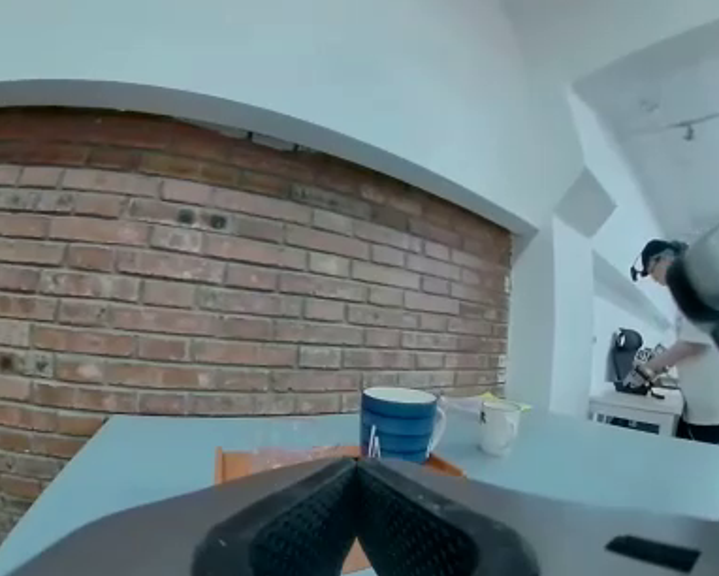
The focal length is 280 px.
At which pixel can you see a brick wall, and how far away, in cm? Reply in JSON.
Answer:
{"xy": [117, 275], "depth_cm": 47.8}

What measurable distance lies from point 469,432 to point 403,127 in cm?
77.4

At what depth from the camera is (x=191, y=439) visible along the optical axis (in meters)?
0.412

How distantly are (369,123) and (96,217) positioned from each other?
645 millimetres

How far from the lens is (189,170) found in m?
0.572

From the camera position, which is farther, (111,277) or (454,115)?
(454,115)

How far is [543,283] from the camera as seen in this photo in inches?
37.61

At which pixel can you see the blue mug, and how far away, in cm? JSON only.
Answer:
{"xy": [398, 420], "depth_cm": 23.1}

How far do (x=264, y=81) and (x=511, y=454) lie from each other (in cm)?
91.3

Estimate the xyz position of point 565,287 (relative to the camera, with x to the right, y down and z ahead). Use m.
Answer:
(0.770, -0.020, 0.945)

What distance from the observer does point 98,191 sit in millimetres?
471

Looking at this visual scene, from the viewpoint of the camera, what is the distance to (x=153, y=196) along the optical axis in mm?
529

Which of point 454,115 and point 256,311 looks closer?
point 256,311

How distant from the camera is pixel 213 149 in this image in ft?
1.972

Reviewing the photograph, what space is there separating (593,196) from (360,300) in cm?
102.3

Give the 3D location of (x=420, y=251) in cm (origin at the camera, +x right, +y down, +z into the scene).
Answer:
(18.5, -11.3, 86.1)

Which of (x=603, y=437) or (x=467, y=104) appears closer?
(x=603, y=437)

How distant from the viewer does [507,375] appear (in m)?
1.004

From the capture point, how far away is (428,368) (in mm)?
829
